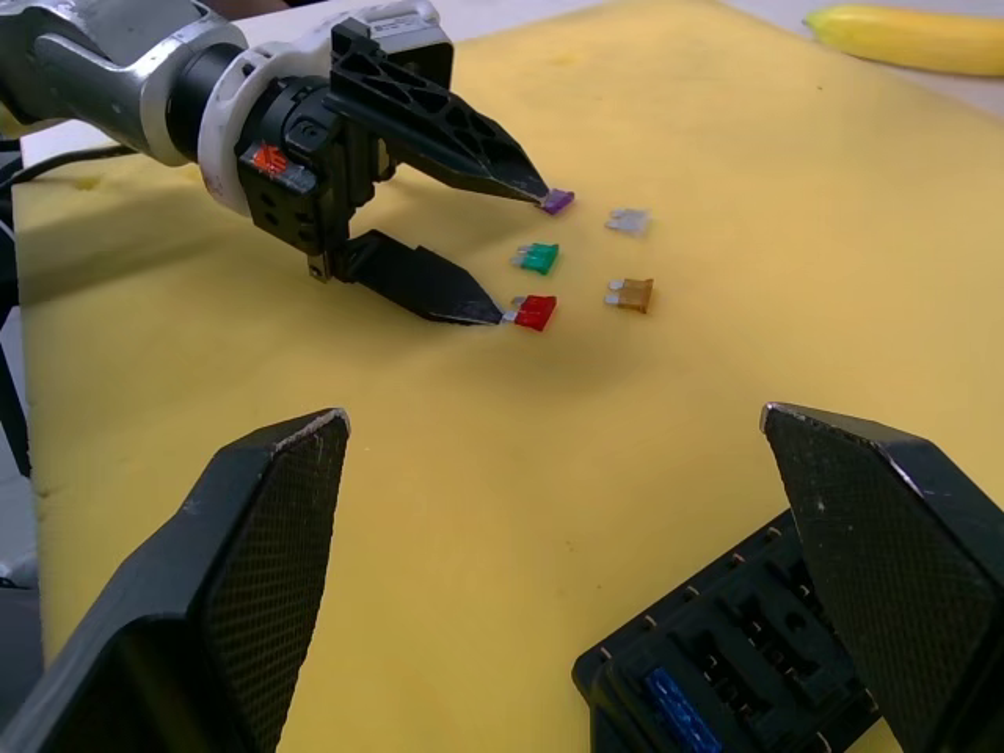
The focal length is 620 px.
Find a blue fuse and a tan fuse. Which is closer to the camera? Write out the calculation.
Blue fuse: pixel (684, 722), depth ≈ 13.1 cm
Tan fuse: pixel (632, 294), depth ≈ 26.3 cm
Depths: 13.1 < 26.3
Closer to the camera: blue fuse
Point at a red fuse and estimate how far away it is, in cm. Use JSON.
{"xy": [535, 309], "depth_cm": 25.6}
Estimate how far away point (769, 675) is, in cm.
13.8
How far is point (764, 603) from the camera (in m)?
0.150
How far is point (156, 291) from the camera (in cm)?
27.5
